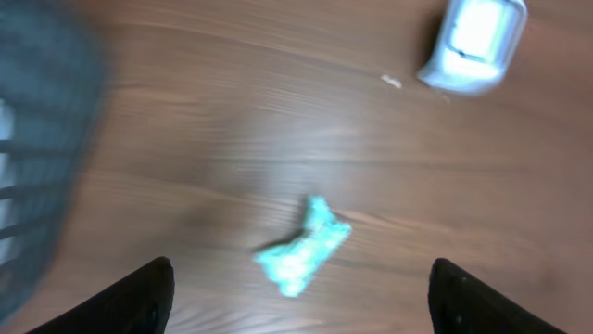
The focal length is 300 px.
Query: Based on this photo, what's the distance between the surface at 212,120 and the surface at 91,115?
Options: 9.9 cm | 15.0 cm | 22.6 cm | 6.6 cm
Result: 15.0 cm
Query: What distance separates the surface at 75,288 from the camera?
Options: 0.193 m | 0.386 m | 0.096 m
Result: 0.386 m
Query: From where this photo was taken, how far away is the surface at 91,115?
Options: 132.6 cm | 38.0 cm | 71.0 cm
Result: 38.0 cm
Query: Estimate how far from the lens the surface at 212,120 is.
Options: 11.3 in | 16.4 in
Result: 16.4 in
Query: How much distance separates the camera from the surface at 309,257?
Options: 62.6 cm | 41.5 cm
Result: 41.5 cm
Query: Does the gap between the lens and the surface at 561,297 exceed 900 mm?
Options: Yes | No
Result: No
